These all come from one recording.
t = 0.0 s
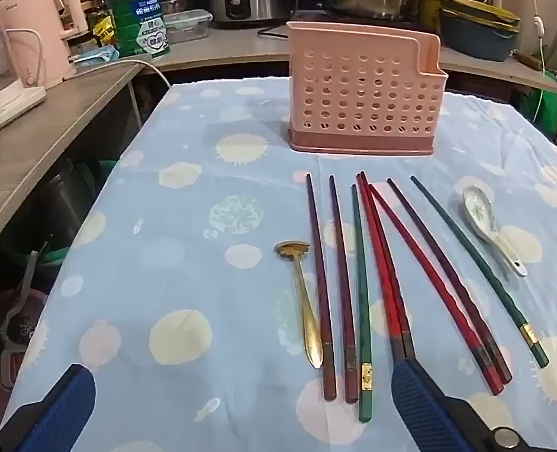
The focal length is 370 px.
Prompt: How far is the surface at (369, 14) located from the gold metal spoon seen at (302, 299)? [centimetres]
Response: 87.7 cm

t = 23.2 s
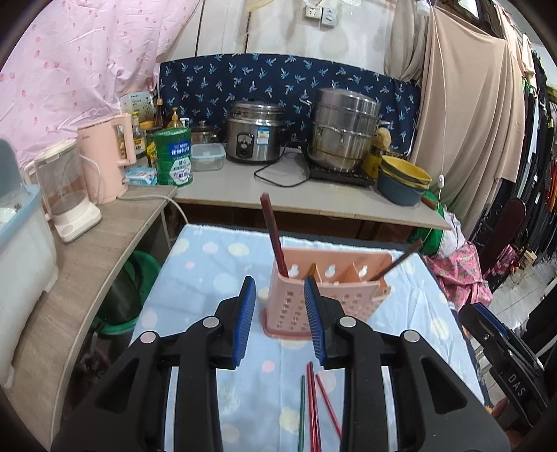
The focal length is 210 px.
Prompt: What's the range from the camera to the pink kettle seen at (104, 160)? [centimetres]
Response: 42.2 cm

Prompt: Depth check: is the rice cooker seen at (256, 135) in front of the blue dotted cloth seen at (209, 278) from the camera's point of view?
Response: nope

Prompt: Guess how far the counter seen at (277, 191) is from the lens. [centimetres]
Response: 69.4 cm

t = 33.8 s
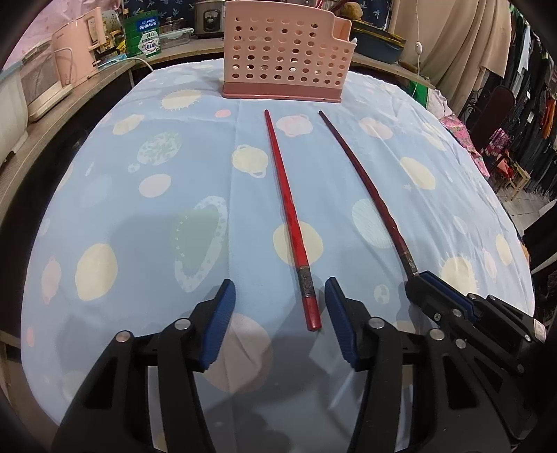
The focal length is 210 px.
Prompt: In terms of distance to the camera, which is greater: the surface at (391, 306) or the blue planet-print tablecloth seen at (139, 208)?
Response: the blue planet-print tablecloth seen at (139, 208)

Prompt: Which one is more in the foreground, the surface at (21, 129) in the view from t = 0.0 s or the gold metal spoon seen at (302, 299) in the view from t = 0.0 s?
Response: the gold metal spoon seen at (302, 299) in the view from t = 0.0 s

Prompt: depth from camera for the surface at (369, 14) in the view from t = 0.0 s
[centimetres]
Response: 83.8 cm

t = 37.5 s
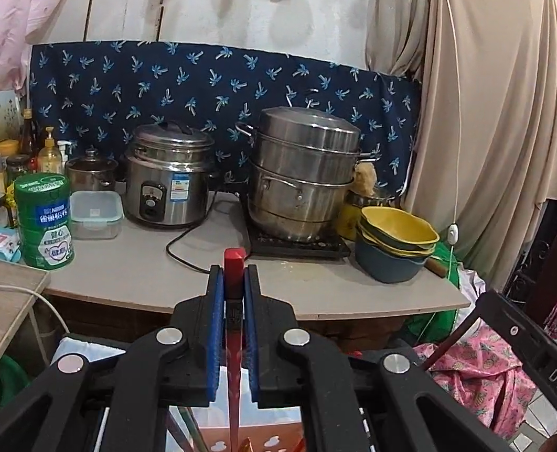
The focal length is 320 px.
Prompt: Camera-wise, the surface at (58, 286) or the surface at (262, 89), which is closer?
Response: the surface at (58, 286)

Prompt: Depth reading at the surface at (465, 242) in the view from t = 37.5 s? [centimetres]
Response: 126.9 cm

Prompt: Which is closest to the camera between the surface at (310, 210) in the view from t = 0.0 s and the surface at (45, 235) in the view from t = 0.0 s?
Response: the surface at (310, 210) in the view from t = 0.0 s

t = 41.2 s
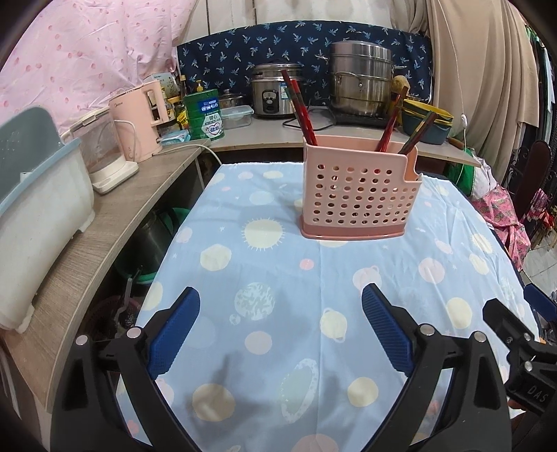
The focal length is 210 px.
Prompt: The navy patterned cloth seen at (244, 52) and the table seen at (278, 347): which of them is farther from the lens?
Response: the navy patterned cloth

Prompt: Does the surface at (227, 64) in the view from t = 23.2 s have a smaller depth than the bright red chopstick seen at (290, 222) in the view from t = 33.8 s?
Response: nope

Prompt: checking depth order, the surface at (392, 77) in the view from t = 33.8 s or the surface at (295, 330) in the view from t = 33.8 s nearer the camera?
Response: the surface at (295, 330) in the view from t = 33.8 s

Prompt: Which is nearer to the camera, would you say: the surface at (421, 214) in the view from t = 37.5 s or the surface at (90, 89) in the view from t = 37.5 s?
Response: the surface at (90, 89) in the view from t = 37.5 s

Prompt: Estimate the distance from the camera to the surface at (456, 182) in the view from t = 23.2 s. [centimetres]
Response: 97.4 cm

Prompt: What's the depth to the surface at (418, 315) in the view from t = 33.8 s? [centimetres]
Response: 12.0 cm

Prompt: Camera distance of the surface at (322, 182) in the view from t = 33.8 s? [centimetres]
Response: 17.7 cm

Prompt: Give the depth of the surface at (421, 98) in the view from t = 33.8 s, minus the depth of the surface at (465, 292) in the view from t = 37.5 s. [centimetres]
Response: -28.5 cm

